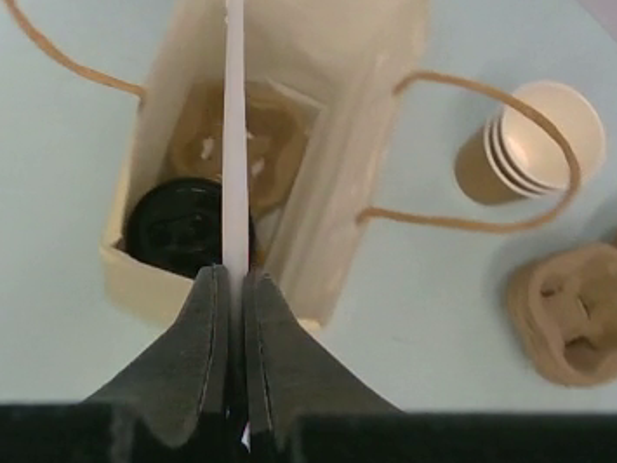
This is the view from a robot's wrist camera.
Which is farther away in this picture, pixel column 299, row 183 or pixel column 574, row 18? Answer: pixel column 574, row 18
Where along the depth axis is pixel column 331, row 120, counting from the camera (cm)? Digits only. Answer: 49.9
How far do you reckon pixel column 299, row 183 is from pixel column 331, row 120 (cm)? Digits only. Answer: 5.7
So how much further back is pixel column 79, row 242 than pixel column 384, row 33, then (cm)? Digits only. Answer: 13.9
